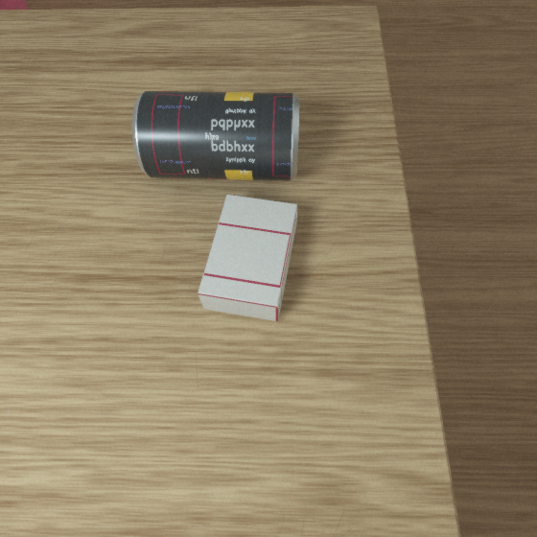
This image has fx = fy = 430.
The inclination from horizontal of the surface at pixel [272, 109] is 8°.
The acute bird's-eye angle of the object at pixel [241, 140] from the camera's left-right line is 3°.
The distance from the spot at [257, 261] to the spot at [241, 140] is 89 mm.
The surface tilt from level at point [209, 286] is 0°.
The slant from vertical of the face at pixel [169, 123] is 61°.
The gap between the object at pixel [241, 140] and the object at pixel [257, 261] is 19 mm.
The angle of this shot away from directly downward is 28°.
